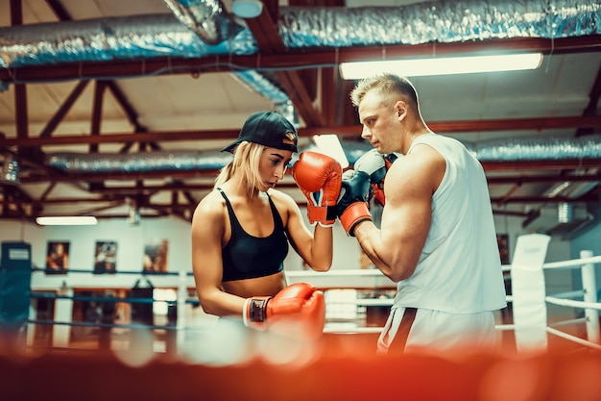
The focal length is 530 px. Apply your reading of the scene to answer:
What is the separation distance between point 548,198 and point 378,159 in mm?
8675

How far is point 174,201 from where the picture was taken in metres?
11.6

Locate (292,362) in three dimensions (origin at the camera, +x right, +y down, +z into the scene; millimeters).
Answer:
(-5, 107, 352)

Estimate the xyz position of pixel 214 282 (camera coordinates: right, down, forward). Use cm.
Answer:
(-26, 25, 163)

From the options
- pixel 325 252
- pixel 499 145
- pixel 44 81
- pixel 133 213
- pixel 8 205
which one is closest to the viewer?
pixel 325 252

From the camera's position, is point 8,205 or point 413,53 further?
point 8,205

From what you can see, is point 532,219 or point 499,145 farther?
point 532,219

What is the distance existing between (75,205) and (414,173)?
1329 cm

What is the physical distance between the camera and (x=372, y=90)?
5.44 feet

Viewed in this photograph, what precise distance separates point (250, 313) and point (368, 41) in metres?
2.86

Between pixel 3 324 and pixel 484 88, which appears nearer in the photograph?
pixel 3 324

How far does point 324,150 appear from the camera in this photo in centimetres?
629

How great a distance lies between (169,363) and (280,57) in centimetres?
397

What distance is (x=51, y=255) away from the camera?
43.7 feet

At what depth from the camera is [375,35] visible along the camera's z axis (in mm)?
3836

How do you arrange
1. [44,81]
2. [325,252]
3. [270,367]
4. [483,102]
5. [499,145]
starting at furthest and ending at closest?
[483,102], [499,145], [44,81], [325,252], [270,367]

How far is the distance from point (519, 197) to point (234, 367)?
10.6m

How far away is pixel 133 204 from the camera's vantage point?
1055cm

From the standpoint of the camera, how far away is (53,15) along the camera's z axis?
7.02 metres

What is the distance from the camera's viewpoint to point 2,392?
1.18ft

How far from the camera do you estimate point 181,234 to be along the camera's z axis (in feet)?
43.3

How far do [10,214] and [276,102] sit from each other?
32.7ft

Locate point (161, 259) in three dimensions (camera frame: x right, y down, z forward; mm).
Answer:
(-3427, 1447, 13078)
